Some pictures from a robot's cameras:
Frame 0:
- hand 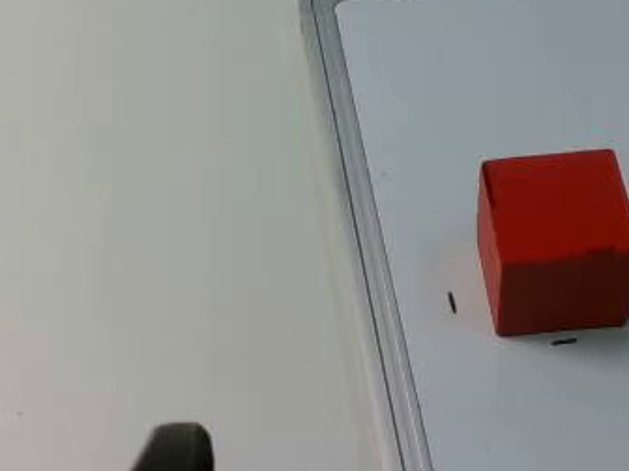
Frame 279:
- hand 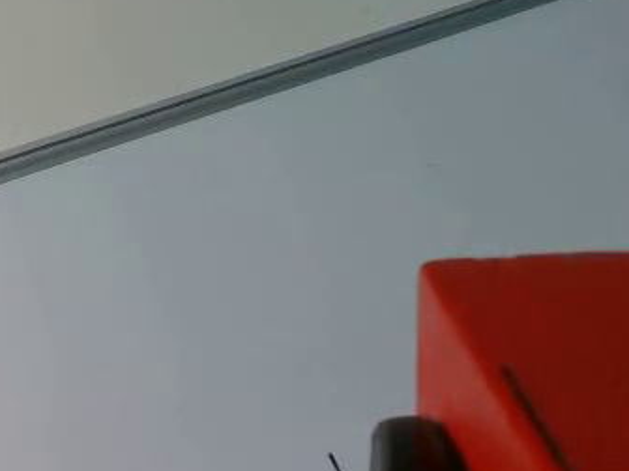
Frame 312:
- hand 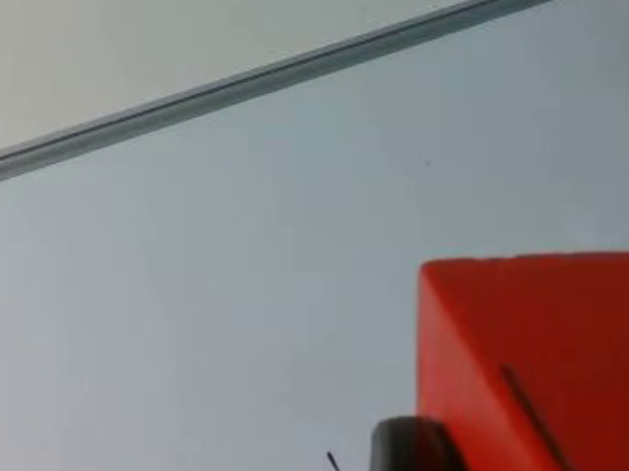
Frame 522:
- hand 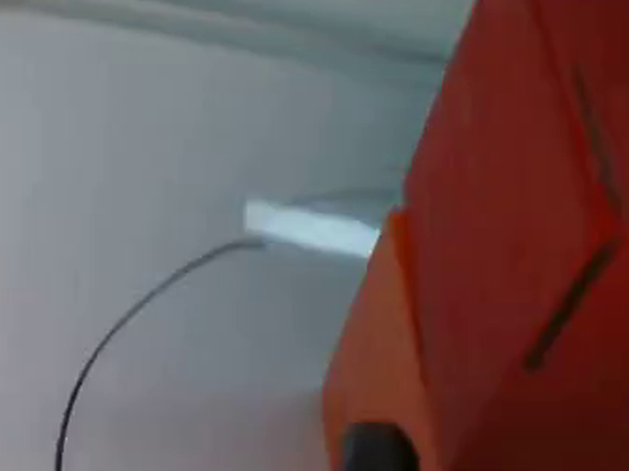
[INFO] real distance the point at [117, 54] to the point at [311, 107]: 0.05 meters
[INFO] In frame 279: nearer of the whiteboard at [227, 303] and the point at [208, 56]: The whiteboard at [227, 303]
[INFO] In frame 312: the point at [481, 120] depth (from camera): 0.59 meters
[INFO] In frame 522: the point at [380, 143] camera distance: 0.27 meters
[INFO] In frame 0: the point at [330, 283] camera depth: 0.48 meters
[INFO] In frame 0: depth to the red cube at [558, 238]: 0.42 meters
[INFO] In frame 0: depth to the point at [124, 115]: 0.55 meters
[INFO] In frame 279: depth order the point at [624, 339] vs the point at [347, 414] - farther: The point at [347, 414]
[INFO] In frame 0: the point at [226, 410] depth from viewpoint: 0.45 meters
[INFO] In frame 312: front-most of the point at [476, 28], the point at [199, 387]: The point at [199, 387]
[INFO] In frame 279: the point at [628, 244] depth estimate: 0.56 meters
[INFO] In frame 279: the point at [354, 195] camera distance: 0.56 meters
